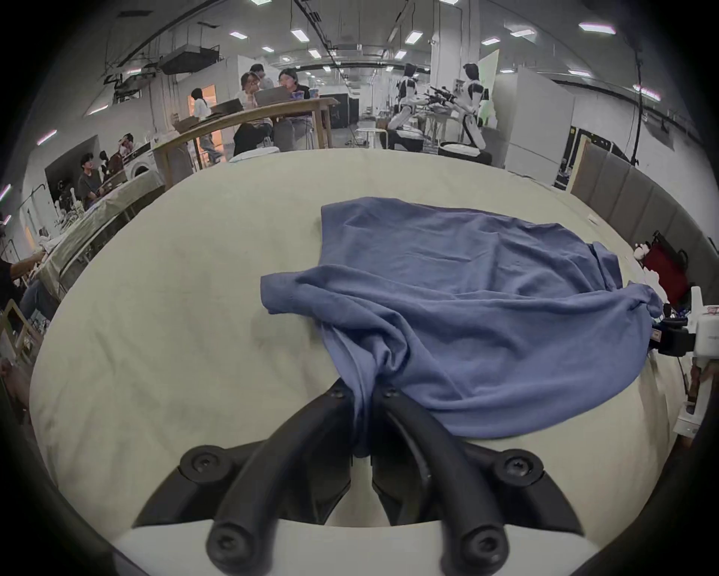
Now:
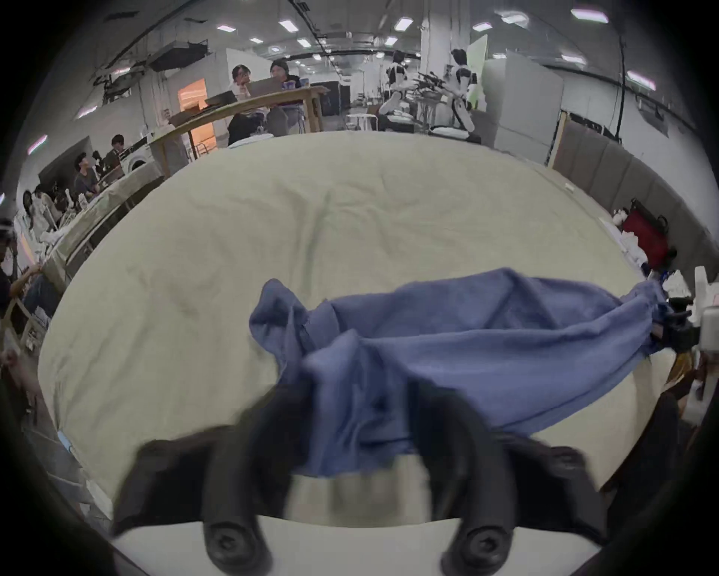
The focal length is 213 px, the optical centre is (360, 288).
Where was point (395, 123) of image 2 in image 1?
[405, 139]
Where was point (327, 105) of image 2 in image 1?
[336, 117]
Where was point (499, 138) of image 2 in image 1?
[510, 156]
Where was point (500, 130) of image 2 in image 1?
[511, 147]
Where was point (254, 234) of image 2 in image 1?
[233, 319]
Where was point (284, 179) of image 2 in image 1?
[279, 217]
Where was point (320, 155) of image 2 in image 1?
[326, 182]
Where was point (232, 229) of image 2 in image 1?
[208, 301]
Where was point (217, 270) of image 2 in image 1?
[189, 375]
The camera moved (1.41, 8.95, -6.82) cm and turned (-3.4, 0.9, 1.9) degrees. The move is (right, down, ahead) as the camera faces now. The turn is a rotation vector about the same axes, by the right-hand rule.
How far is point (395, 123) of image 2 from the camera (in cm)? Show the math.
Match in image 1: (405, 139)
Lens distortion: too large to triangulate
Depth by eye ≈ 266.9 cm
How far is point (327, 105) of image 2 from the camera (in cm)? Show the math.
Match in image 1: (336, 117)
Lens distortion: too large to triangulate
Depth by eye ≈ 540.8 cm
